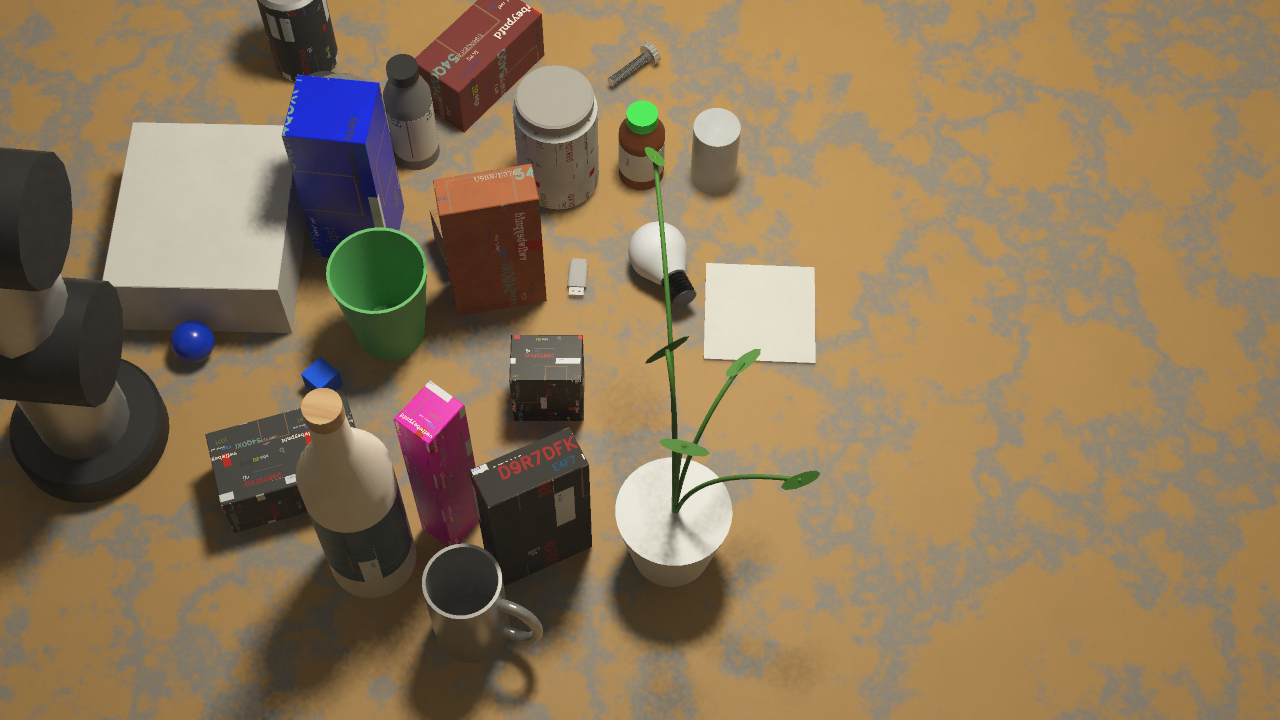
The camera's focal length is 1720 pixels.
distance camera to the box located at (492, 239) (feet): 5.0
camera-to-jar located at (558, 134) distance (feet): 5.2
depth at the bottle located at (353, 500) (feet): 4.4
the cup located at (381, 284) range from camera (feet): 5.3
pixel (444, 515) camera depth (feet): 4.8
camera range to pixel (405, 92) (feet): 5.3
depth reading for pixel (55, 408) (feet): 4.7
